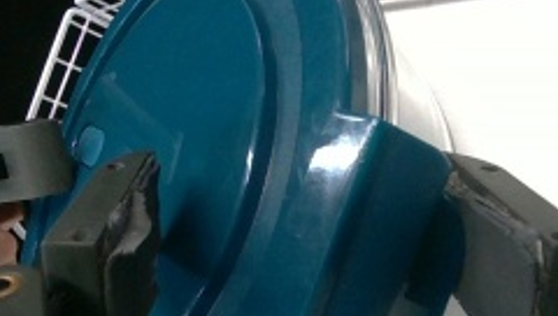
What's the distance from my viewpoint to point (380,175)? In inches, please.
Approximately 2.5 in.

What's the distance from my viewpoint to point (268,293)? In inches, please.
Approximately 2.6 in.

What's the distance from my viewpoint to point (363,161)? In inches, please.
Approximately 2.4 in.

What's the distance from my viewpoint to point (233,1)? In inches, please.
Approximately 3.8 in.

What's the distance from my viewpoint to point (308,240)? In inches, please.
Approximately 2.5 in.

